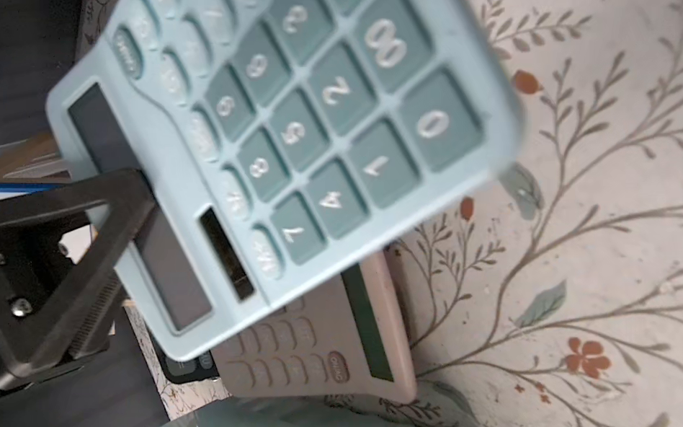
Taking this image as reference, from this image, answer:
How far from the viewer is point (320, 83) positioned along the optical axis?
0.462ft

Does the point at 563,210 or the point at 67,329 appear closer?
the point at 67,329

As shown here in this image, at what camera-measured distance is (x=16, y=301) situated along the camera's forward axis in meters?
0.161

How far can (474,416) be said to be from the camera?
9.68 inches

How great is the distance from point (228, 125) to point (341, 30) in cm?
4.8

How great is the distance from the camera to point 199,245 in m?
0.176

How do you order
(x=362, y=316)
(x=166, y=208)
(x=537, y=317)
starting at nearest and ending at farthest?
1. (x=166, y=208)
2. (x=537, y=317)
3. (x=362, y=316)

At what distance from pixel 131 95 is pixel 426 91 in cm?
11.1

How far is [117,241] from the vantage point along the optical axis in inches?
6.87

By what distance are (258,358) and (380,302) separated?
112mm

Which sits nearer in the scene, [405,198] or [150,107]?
[405,198]

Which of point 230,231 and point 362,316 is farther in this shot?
point 362,316

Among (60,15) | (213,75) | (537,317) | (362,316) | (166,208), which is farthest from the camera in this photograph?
(60,15)

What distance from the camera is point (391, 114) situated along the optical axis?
0.135 m

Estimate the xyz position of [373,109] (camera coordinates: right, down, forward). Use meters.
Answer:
(0.007, -0.025, 0.136)

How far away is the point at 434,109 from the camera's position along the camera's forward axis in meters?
0.129

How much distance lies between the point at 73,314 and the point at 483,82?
6.00 inches

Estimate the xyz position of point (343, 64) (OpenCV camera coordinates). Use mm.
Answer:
(-1, -36, 136)

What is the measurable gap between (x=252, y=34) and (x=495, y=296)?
0.141 meters

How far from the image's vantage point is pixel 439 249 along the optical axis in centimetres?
23.2

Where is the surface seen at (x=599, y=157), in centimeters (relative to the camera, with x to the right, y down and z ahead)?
(8.2, -1.5, 17.9)

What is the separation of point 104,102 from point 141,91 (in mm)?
20

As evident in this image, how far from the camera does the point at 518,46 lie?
18.9 cm
